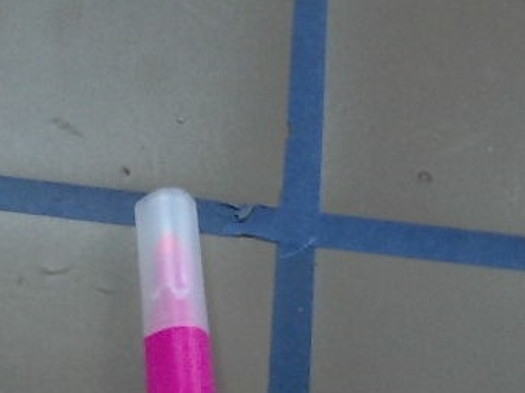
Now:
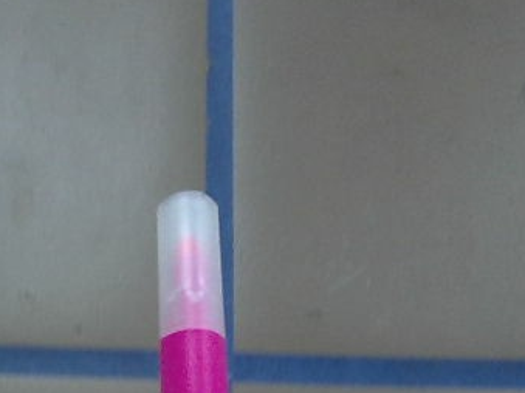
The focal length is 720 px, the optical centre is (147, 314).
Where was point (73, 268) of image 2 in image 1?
[125, 100]
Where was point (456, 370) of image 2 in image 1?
out of view
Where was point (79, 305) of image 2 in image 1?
[129, 142]
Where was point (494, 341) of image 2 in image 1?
out of view
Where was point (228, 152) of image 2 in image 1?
out of view
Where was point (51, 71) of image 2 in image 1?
out of view
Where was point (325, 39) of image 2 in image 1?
out of view
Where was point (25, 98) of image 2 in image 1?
out of view
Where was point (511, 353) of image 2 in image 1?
out of view
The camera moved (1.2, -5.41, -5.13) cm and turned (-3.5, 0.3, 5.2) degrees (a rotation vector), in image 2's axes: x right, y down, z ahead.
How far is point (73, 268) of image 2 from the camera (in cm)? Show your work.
In image 1: (125, 100)
Lens distortion: small
Without the rotation = (125, 100) rotated by (3.5, -0.3, -5.2) degrees = (99, 54)
Disparity in y = 54 - 268 = -214 px
Pixels from centre = 54 - 314 = -260 px
Depth = (focal length * move down - pixels from centre * move ahead) / disparity = (720 * (-5.41) - (-260) * (-5.13)) / (-214) = (-3895.2 - 1333.8) / (-214) = -5229 / (-214) = 24.4 cm
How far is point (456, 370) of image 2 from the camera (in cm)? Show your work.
In image 1: out of view, so can't triangulate
Depth ≈ 23.3 cm
